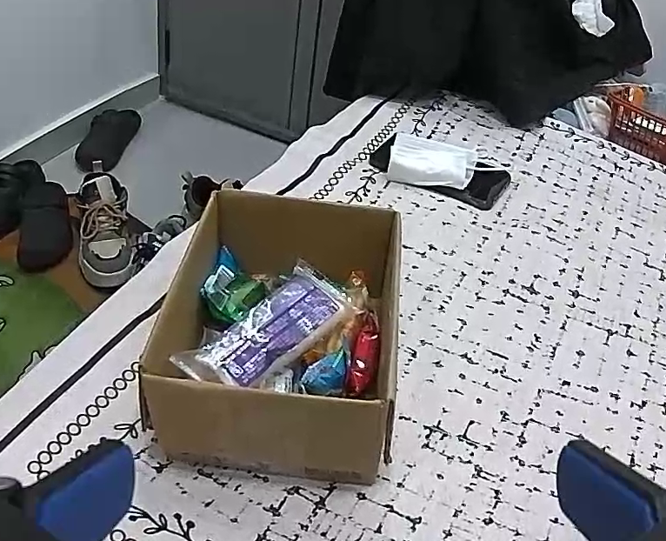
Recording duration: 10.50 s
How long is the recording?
10.50 s
Of the two, the purple pack at 269,324 and the white face mask at 430,159, which one is farther back?
I'd go with the white face mask.
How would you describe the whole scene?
An open brown box filled with brightly wrapped packets sits on a white cloth with a black pattern. Behind it are a phone with a face mask on it, some dark fabric and a red basket. Several shoes are on the floor to the left, and two blue gripper fingers show at the bottom edges.
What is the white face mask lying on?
The white face mask is lying on top of a black phone.
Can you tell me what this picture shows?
It shows an open cardboard box of colourful packets on a patterned white cloth, with a phone, a face mask and some shoes nearby.
The black phone at 487,187: more than 40 cm from the lens or not? Answer yes or no.
Yes
how far away is the surface at 289,69 from the camera in this shot
Round it.
Depth: 162 cm.
